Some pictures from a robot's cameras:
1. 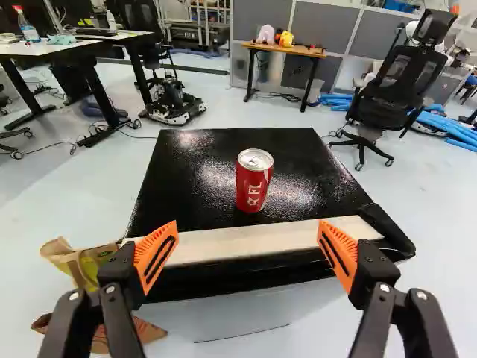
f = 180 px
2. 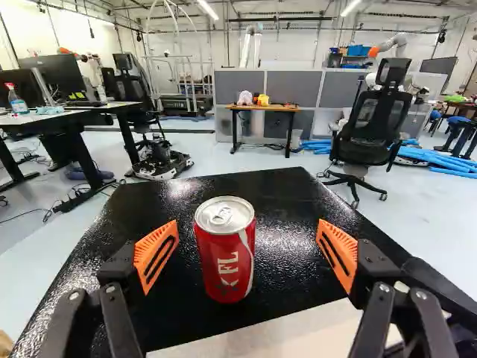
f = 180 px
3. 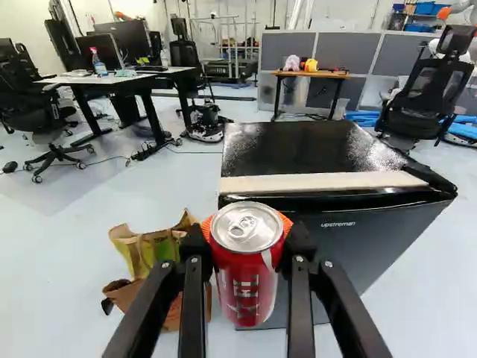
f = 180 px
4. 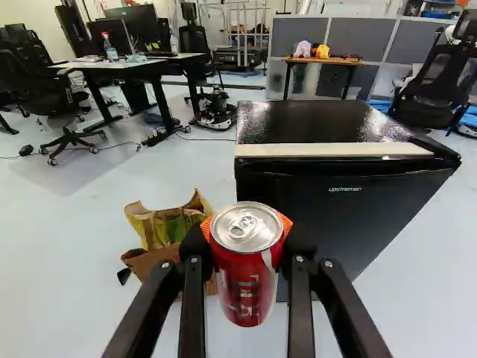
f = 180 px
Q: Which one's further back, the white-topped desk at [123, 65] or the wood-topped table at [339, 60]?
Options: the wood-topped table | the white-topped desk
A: the wood-topped table
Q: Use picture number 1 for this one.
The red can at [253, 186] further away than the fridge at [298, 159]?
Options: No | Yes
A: No
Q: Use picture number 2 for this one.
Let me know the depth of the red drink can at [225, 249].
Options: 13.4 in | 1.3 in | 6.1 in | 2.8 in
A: 6.1 in
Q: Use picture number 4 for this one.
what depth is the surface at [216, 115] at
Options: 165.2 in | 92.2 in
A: 92.2 in
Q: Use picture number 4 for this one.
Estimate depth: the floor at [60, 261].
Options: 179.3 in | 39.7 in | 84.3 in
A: 39.7 in
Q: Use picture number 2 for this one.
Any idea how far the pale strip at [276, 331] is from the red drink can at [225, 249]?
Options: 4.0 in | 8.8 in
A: 4.0 in
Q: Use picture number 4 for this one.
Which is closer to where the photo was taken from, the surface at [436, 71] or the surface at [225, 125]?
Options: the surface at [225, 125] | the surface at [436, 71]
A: the surface at [436, 71]
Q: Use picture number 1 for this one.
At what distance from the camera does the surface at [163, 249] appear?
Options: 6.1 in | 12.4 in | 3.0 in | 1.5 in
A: 6.1 in
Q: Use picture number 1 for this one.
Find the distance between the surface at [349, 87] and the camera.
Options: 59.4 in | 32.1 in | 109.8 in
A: 109.8 in
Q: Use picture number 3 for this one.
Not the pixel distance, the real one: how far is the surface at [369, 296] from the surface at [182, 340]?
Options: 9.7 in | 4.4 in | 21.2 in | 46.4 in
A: 46.4 in
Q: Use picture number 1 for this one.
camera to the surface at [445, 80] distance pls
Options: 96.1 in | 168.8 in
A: 96.1 in
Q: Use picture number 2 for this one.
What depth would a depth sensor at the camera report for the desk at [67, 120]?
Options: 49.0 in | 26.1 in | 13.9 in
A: 49.0 in
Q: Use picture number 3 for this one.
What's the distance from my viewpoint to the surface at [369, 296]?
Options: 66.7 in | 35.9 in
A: 35.9 in
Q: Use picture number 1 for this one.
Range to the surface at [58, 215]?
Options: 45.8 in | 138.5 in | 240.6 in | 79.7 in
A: 45.8 in
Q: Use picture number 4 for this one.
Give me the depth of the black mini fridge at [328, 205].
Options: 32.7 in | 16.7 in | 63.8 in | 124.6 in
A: 16.7 in
